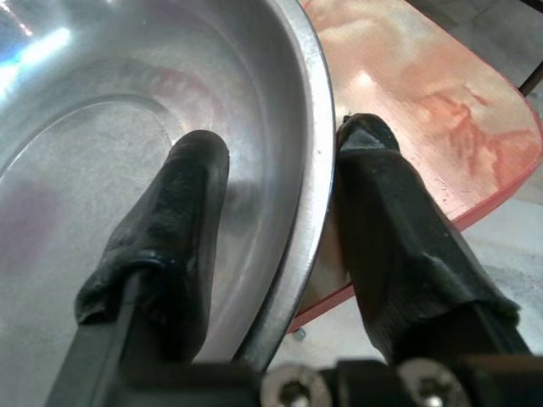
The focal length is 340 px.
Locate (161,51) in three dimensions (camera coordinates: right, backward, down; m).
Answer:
(-0.041, -0.128, -0.056)

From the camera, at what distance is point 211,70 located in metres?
0.117

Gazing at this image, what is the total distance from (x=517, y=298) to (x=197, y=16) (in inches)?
32.17

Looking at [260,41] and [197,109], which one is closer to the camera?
[260,41]

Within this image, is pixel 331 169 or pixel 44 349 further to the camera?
pixel 44 349

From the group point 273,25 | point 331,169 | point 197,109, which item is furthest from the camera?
point 197,109

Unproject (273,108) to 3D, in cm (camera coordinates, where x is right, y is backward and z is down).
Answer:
(0.1, -9.6, -2.6)

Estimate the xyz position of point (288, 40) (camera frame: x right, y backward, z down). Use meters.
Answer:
(0.004, -0.082, -0.038)

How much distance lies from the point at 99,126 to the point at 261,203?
79 millimetres

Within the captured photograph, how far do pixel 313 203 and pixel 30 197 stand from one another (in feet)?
0.369

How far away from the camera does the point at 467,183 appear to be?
93mm

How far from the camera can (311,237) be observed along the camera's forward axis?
0.201 ft

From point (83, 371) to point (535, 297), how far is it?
85.7cm

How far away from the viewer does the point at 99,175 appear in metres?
0.122

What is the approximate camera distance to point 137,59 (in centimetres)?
13.4

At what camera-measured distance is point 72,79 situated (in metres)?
0.142

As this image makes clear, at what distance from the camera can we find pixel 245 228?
96 millimetres

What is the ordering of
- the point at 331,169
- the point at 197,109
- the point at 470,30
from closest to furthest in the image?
the point at 331,169 < the point at 197,109 < the point at 470,30

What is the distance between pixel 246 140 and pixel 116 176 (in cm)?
5.0

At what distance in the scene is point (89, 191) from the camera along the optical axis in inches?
4.70

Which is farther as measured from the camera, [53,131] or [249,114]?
[53,131]

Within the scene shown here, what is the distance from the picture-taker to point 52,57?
0.142 meters
